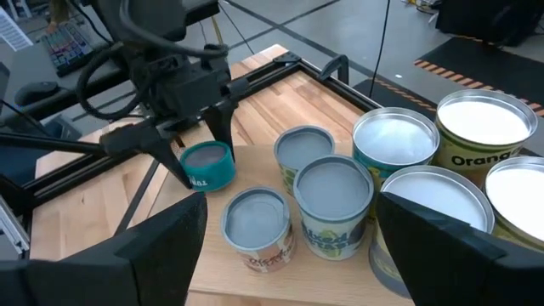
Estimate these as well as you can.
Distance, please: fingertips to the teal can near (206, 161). 0.253 meters
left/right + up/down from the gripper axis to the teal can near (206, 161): 0.090 meters to the left, 0.074 meters down
